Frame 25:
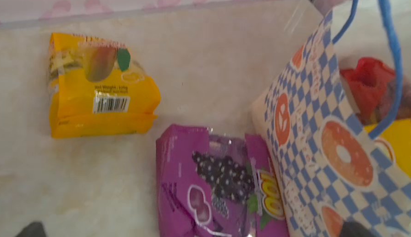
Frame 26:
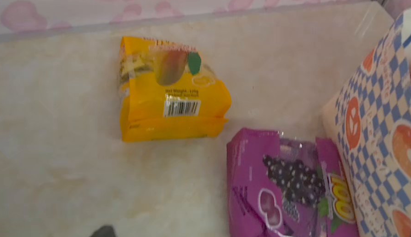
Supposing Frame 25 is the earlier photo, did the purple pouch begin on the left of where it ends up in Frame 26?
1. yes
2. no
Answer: 1. yes
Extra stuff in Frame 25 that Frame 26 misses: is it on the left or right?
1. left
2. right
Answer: 2. right
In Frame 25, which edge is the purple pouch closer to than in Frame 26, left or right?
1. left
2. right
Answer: 1. left
